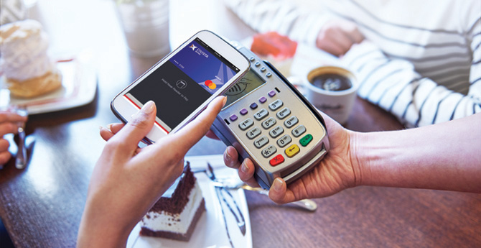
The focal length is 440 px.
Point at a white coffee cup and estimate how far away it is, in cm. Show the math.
Pixel: (332, 91)
Opposite edges: (313, 69), (349, 113)
Span in the image = sqrt((349 - 313)^2 + (113 - 69)^2) = 57 px
True span: about 8.1 cm
Distance = focal length * true span / span in the image = 440 * 8.1 / 57 = 62.5 cm
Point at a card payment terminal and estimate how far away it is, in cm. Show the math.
Pixel: (271, 124)
Opposite edges: (234, 43), (303, 172)
Span in the image = sqrt((303 - 234)^2 + (172 - 43)^2) = 146 px
True span: about 16.9 cm
Distance = focal length * true span / span in the image = 440 * 16.9 / 146 = 50.9 cm
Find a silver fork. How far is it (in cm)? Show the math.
Pixel: (266, 193)
Opposite edges: (212, 182), (316, 207)
Span in the image = sqrt((316 - 212)^2 + (207 - 182)^2) = 107 px
True span: about 13.3 cm
Distance = focal length * true span / span in the image = 440 * 13.3 / 107 = 54.7 cm
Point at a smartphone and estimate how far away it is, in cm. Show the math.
Pixel: (182, 83)
Opposite edges: (122, 121), (237, 50)
Span in the image = sqrt((237 - 122)^2 + (121 - 50)^2) = 135 px
True span: about 15.5 cm
Distance = focal length * true span / span in the image = 440 * 15.5 / 135 = 50.5 cm
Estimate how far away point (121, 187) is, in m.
0.425
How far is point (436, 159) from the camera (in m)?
0.498
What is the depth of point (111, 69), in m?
0.764
